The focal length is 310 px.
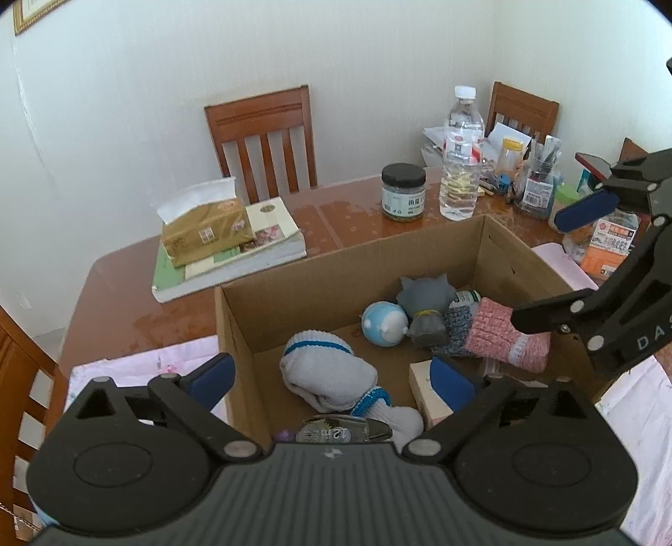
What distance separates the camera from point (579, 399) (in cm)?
6.7

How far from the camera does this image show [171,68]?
80.0cm

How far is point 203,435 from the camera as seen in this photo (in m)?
0.064

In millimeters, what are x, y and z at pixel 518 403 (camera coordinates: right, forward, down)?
(59, 81, 38)

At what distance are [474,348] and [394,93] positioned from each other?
3.957 feet

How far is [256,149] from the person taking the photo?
1.085 m

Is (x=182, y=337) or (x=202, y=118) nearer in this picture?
(x=182, y=337)

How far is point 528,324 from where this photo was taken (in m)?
0.139

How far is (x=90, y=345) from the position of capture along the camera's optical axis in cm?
35.0

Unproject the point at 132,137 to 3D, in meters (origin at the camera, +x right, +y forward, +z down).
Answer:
(-0.749, 0.906, -0.545)

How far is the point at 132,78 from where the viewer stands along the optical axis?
76.4 centimetres

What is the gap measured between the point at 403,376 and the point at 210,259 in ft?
1.015

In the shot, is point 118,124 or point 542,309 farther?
point 118,124

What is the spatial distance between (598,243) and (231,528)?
49.3 centimetres

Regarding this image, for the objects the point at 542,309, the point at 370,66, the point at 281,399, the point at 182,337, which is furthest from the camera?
the point at 370,66

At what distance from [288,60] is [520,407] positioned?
121.3 cm

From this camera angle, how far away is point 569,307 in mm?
111

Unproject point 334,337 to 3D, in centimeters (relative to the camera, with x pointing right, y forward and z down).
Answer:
(0.2, 29.2, 5.2)

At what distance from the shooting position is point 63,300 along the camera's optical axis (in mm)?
1179

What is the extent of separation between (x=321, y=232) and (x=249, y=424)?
34.8cm

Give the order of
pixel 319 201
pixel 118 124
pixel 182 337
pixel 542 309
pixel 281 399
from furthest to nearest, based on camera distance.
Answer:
pixel 118 124 > pixel 319 201 > pixel 182 337 > pixel 281 399 > pixel 542 309

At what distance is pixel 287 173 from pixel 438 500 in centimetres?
121.8

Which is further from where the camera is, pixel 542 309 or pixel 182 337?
pixel 182 337
